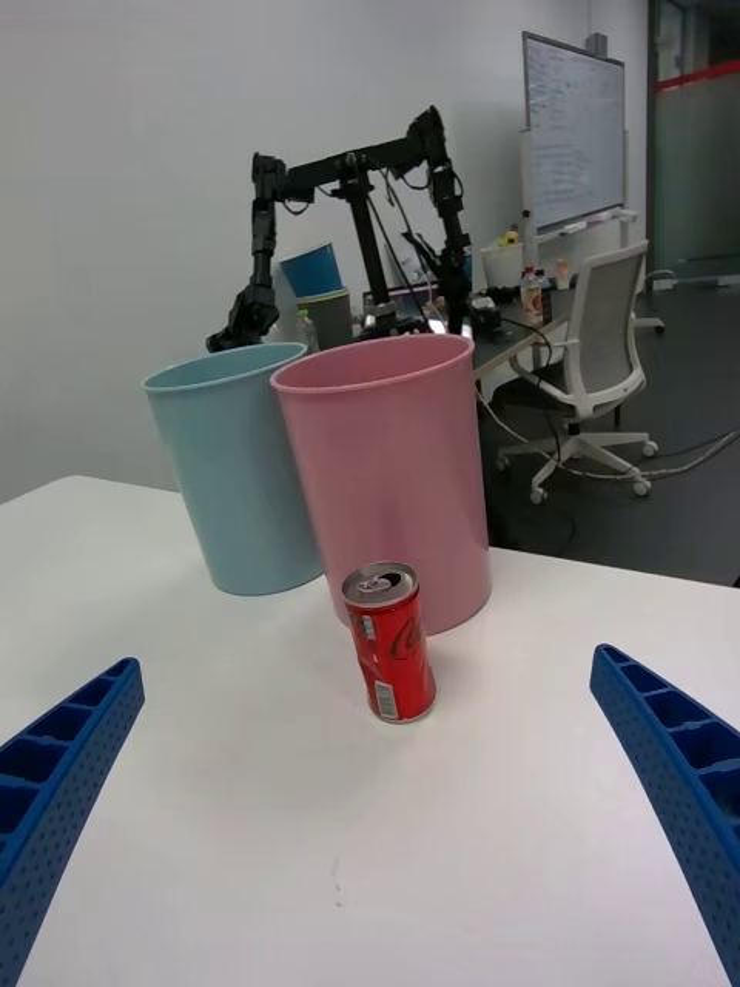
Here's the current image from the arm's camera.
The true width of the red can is 0.05m.
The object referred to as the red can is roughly 0.11m long.
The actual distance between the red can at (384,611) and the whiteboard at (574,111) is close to 4.09m.
